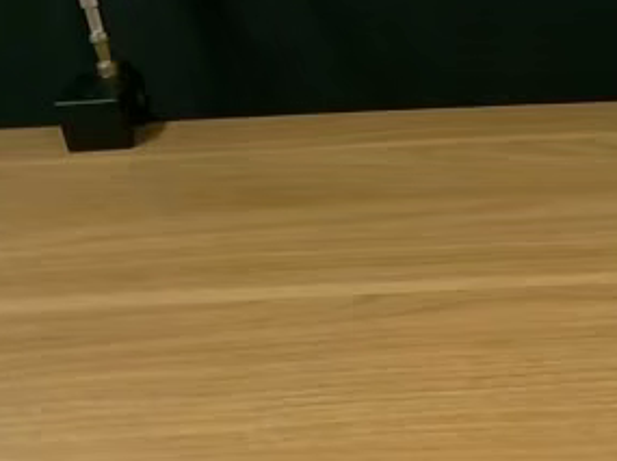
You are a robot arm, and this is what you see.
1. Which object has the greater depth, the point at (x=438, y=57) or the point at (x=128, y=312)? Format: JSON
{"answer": "point at (x=438, y=57)"}
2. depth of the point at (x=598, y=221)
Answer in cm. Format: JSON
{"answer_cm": 44.8}
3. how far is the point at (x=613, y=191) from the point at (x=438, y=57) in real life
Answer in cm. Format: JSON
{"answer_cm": 27.2}
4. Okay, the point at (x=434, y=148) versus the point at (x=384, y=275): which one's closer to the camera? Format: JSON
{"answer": "point at (x=384, y=275)"}
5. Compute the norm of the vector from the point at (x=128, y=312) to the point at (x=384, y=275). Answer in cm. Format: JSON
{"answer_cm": 12.6}
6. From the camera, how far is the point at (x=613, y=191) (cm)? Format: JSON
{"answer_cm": 47.6}
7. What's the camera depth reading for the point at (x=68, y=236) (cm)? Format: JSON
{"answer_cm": 50.6}
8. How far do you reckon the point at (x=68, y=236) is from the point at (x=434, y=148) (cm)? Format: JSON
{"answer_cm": 23.0}
